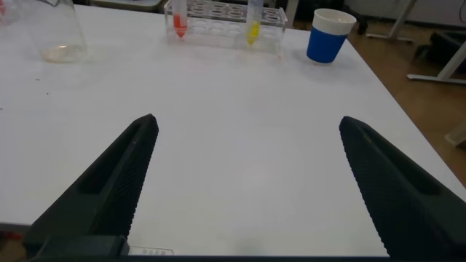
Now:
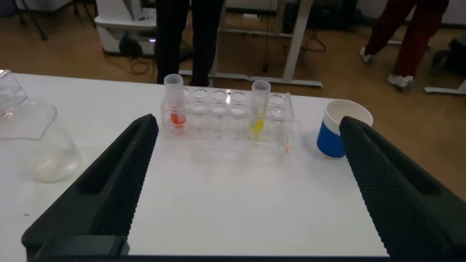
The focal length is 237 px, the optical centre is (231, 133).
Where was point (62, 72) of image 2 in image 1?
hidden
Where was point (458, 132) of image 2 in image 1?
[437, 112]
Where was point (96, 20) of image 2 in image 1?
out of view
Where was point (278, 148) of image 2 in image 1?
[272, 56]
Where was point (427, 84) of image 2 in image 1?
[410, 72]
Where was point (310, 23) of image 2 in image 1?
[301, 16]
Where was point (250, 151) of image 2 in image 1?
[246, 56]
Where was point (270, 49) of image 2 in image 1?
hidden
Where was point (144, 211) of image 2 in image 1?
[149, 84]
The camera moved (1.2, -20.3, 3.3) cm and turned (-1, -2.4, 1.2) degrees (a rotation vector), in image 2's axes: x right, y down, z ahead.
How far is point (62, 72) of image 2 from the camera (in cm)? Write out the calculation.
Same point in image 1: hidden, so can't triangulate
Estimated depth ≈ 188.4 cm
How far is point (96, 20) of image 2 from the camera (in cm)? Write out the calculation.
Same point in image 1: out of view, so can't triangulate
Estimated depth ≈ 192.3 cm
